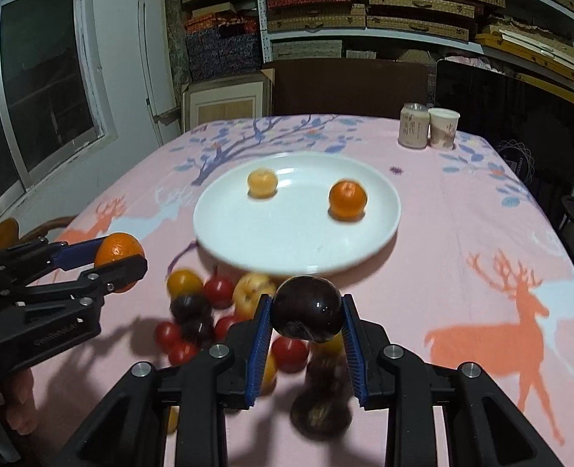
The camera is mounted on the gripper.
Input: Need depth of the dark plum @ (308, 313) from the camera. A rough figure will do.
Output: 99 mm
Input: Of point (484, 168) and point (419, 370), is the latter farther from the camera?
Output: nope
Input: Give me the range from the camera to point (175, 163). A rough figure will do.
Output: 533 mm
